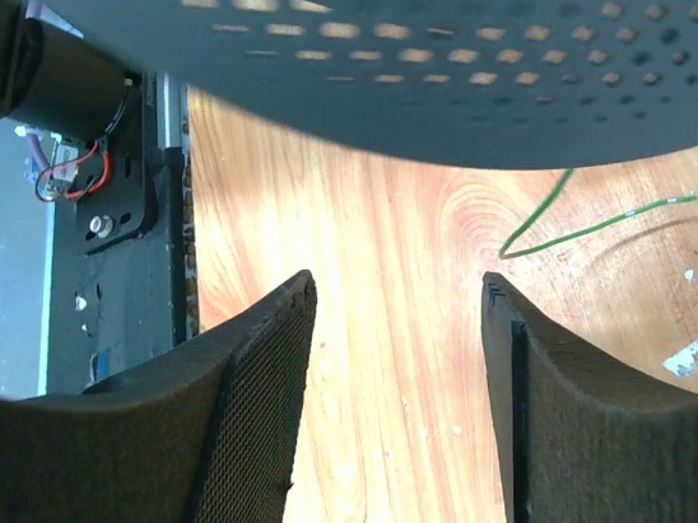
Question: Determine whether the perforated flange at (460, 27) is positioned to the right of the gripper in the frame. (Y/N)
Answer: Y

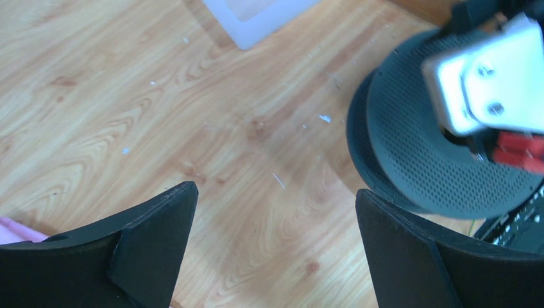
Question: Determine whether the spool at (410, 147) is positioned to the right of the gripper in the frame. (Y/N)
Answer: Y

